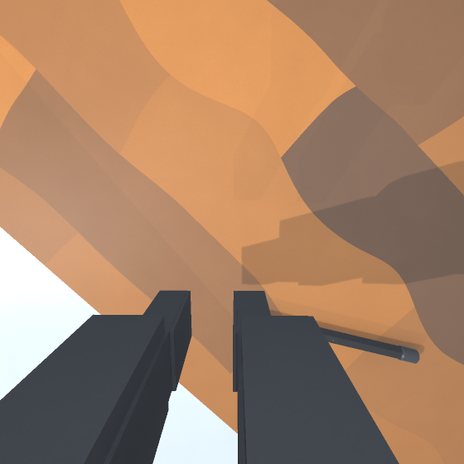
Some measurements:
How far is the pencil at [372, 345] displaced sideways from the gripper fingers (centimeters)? 8.8 centimeters to the right or so.
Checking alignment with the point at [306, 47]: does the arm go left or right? right
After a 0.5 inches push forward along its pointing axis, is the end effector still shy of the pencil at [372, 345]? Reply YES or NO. YES
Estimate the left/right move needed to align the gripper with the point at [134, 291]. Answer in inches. For the point at [134, 291]: 2.0 inches to the left.
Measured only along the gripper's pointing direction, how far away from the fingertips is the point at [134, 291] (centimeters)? Around 4.0 centimeters to go.
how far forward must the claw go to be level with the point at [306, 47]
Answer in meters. About 0.036 meters along the axis.
